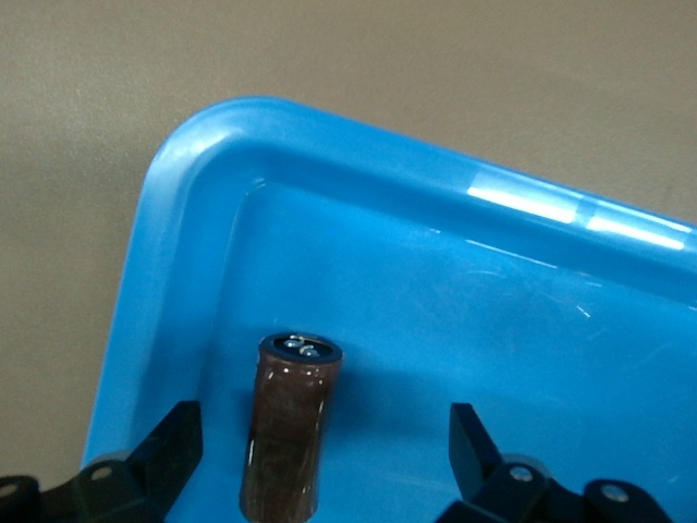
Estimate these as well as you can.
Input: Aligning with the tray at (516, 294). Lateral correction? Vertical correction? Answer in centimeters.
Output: 7.3 cm to the right; 5.1 cm up.
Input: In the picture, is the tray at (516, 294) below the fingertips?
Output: No.
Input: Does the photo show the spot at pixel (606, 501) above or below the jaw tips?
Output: Below.
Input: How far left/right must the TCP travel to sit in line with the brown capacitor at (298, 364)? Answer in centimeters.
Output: 0.7 cm to the left.
